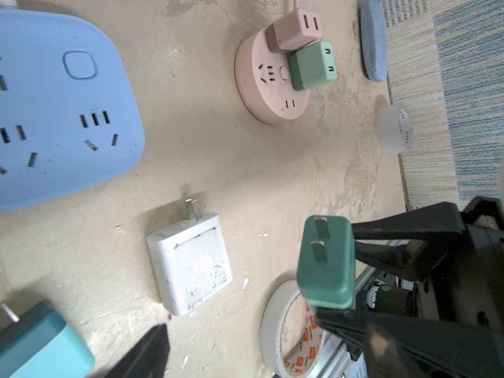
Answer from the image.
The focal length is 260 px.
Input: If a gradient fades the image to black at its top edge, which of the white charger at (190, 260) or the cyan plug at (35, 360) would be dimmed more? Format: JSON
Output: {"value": "the white charger"}
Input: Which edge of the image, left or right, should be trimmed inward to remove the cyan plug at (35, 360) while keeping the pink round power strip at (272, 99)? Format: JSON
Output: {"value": "left"}
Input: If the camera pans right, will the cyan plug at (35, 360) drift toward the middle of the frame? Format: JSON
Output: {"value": "no"}
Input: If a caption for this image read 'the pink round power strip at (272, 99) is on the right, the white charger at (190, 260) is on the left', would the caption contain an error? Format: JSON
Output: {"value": "no"}
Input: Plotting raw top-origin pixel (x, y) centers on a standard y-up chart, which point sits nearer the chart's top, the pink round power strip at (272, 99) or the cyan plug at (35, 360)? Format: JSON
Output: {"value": "the cyan plug"}
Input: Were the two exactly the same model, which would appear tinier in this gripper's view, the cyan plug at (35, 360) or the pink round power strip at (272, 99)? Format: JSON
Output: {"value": "the pink round power strip"}
